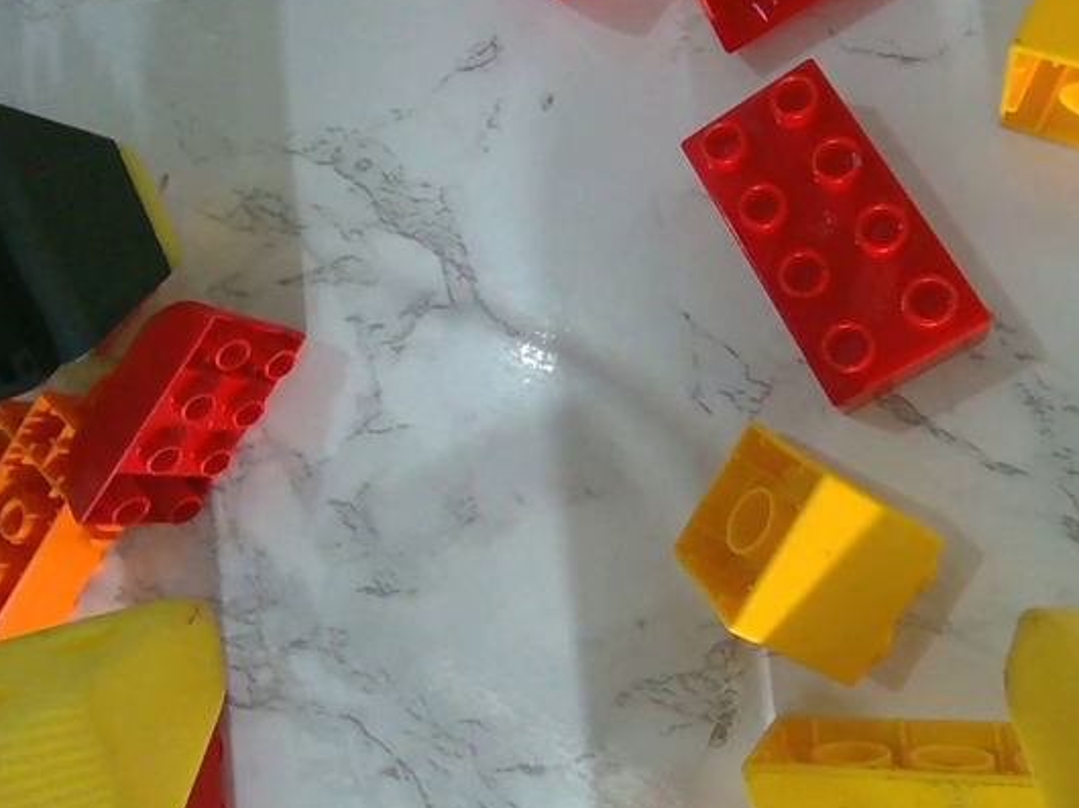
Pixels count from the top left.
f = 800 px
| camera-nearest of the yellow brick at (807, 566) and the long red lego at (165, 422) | the yellow brick |
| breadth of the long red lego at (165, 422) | 3.5 cm |
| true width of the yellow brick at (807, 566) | 4.1 cm |
